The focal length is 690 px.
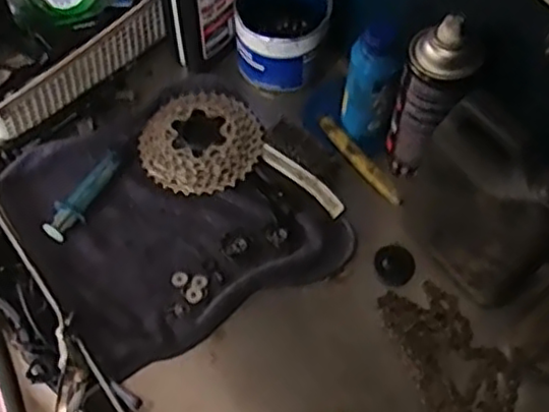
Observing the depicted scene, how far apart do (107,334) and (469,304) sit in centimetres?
34.5

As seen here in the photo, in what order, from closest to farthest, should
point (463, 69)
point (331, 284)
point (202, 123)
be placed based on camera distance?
point (463, 69), point (331, 284), point (202, 123)

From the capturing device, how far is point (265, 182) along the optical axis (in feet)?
2.354

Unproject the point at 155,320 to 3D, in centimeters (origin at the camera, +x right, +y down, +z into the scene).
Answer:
(-10.9, 10.5, 62.3)

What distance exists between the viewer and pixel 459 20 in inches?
22.94

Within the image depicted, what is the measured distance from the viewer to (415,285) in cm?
66.4

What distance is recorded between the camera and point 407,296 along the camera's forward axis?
2.141 feet

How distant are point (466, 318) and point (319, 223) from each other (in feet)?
0.549

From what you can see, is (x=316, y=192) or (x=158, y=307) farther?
(x=316, y=192)

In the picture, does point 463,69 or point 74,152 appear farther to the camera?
point 74,152

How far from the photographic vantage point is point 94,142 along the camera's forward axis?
2.370 ft

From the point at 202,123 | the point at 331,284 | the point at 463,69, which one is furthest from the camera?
the point at 202,123

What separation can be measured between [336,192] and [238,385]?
0.730 ft

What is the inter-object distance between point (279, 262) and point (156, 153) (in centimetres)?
17.9

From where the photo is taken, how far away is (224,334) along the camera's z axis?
2.055ft

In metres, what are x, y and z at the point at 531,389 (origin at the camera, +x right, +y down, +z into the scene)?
(0.228, 0.163, 0.614)

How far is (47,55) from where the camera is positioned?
0.709m

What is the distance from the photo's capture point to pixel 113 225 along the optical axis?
68.6cm

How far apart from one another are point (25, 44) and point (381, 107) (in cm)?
38.0

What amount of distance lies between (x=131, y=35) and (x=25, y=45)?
0.112m

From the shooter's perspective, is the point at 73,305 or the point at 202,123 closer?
the point at 73,305

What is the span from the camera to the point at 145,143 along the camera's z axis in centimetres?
72.7

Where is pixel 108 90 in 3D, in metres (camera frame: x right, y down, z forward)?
(-0.183, -0.128, 0.763)
